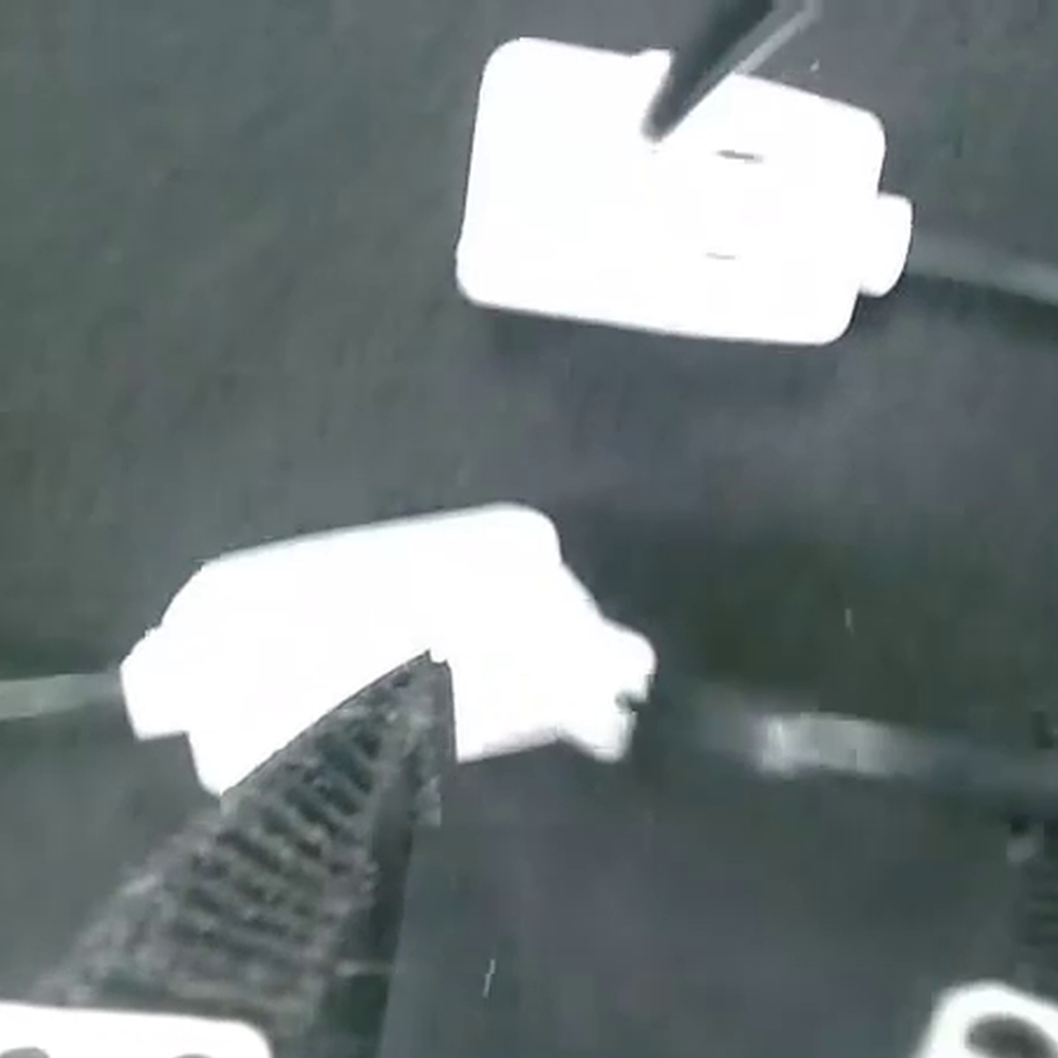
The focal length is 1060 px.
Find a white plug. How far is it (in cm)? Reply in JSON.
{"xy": [747, 228], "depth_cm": 12.4}
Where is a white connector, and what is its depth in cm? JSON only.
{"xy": [272, 633], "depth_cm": 13.8}
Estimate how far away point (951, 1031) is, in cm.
7.5
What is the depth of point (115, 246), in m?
0.141
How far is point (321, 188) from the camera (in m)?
0.141
